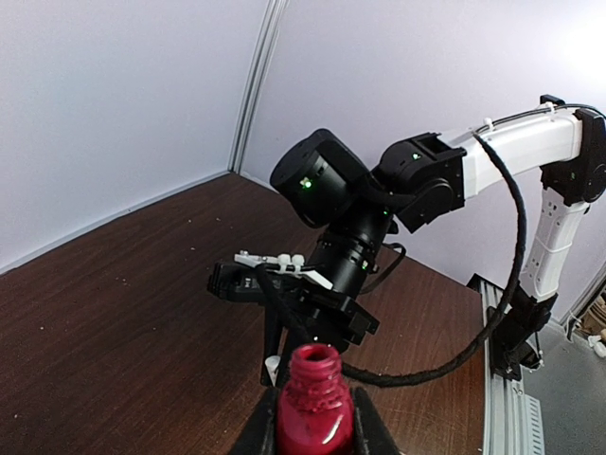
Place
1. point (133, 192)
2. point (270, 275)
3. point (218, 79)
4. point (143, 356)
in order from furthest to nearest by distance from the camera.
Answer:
point (218, 79) → point (133, 192) → point (143, 356) → point (270, 275)

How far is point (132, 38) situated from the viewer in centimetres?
39.9

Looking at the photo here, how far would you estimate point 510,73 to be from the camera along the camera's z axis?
529mm

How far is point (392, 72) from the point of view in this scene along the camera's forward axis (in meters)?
0.635

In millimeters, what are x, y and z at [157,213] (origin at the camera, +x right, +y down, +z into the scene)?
(-299, -46, 573)

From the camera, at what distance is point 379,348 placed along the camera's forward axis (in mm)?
454

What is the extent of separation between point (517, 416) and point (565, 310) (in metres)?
0.449

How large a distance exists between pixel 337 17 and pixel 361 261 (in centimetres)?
63.9

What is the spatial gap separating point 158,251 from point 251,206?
26.7 centimetres

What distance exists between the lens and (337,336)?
10.69 inches

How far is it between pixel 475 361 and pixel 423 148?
15.88 inches

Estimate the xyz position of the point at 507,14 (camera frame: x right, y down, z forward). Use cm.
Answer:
(42.1, -47.4, 47.7)

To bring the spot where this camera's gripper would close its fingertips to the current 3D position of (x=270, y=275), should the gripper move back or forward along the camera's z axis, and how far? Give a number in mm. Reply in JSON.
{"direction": "forward", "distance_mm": 130}

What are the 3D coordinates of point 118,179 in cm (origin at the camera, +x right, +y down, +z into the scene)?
(-36.2, -10.8, 52.1)

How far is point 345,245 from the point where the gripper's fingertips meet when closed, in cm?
19.9

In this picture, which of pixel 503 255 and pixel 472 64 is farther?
pixel 503 255

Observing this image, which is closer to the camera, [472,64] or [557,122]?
[557,122]

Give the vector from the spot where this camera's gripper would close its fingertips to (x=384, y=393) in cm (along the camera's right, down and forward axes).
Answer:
(9.8, 15.6, 29.1)

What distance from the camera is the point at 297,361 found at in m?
0.072

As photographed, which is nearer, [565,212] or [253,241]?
[565,212]

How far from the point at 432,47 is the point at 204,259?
2.079ft

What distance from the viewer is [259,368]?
36.9cm

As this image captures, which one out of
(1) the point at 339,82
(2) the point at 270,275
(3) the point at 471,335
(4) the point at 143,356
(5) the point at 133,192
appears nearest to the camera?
(2) the point at 270,275

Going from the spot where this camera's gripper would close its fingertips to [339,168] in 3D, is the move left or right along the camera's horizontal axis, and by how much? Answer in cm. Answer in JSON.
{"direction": "right", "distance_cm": 2.3}

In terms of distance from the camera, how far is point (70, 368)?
272mm

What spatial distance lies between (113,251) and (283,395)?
19.20 inches

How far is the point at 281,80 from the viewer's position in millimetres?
743
